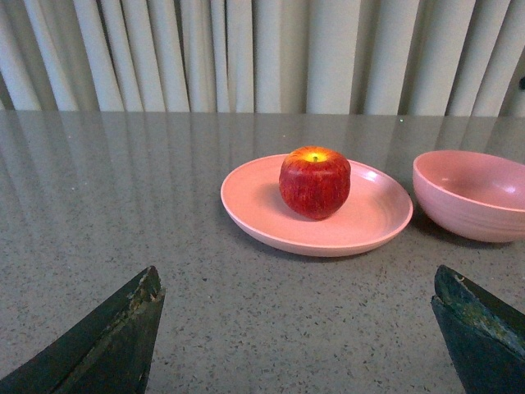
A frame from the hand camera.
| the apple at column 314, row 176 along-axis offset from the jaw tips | 20 cm |
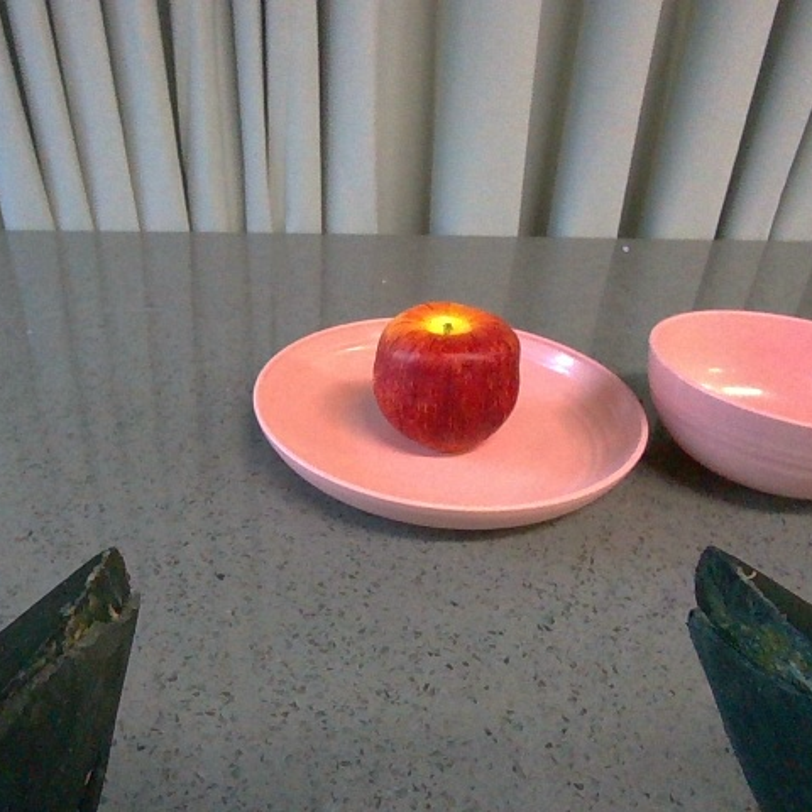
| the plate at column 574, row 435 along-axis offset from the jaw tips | 22 cm |
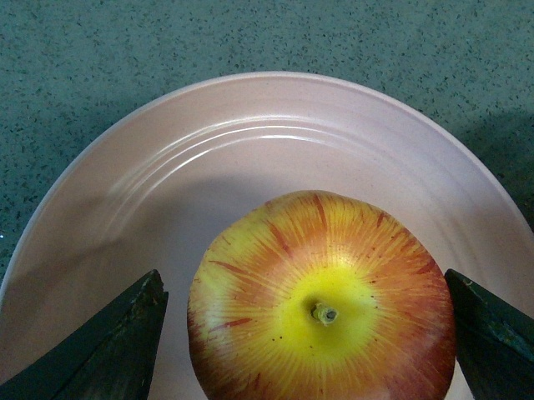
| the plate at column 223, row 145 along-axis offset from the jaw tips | 7 cm |
